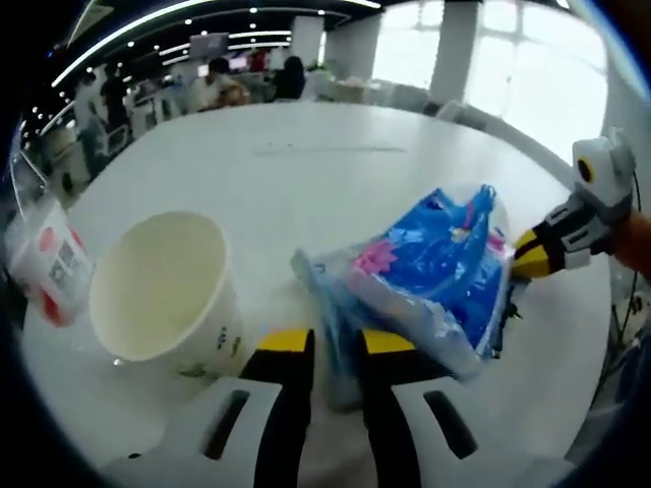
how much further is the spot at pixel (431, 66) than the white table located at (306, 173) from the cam by 184.8 centimeters
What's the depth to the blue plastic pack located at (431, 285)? Roughly 10.4 centimeters.
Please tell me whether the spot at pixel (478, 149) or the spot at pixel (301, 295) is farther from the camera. I think the spot at pixel (478, 149).
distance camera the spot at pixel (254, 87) Roughly 215.0 centimeters from the viewpoint.
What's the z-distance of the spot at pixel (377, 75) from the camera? Its depth is about 323.5 centimeters.
